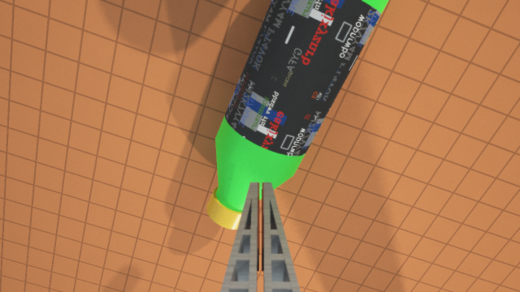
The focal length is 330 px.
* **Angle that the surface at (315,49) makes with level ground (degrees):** 1°
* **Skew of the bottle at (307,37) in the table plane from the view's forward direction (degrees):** 19°
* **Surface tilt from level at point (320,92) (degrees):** 29°
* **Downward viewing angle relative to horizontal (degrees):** 66°
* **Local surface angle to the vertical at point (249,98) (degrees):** 46°
